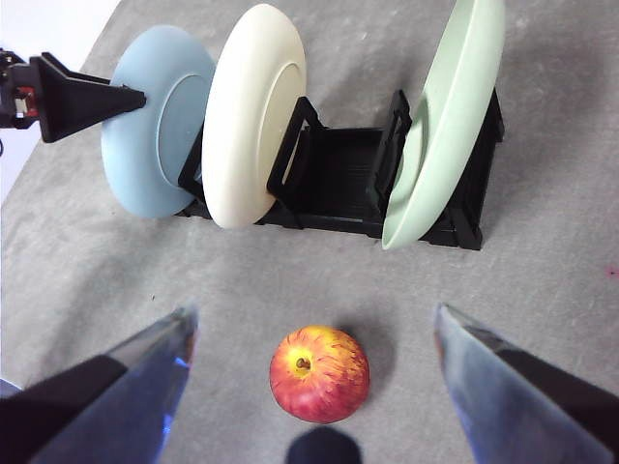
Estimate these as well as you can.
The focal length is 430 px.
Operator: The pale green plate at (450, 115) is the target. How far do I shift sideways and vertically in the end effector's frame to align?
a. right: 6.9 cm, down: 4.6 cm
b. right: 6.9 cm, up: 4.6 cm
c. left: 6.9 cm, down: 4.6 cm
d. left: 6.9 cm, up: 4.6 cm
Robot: b. right: 6.9 cm, up: 4.6 cm
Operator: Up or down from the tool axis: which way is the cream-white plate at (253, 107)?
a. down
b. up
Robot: b. up
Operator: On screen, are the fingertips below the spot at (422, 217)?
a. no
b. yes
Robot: b. yes
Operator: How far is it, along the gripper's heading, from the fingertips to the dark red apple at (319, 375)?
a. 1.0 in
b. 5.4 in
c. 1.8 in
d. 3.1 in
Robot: b. 5.4 in
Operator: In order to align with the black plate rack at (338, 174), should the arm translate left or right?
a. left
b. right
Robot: b. right
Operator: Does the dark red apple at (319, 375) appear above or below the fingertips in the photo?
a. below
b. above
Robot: a. below
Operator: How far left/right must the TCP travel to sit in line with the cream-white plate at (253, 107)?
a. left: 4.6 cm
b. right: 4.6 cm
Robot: a. left: 4.6 cm
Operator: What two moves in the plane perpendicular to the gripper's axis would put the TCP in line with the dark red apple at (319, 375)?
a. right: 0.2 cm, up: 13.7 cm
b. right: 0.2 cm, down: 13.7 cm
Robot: b. right: 0.2 cm, down: 13.7 cm
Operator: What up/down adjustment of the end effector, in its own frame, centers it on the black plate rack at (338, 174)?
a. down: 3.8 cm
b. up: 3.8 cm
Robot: a. down: 3.8 cm
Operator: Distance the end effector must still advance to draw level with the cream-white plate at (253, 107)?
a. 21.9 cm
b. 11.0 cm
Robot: a. 21.9 cm
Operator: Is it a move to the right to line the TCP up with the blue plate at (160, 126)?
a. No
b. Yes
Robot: a. No
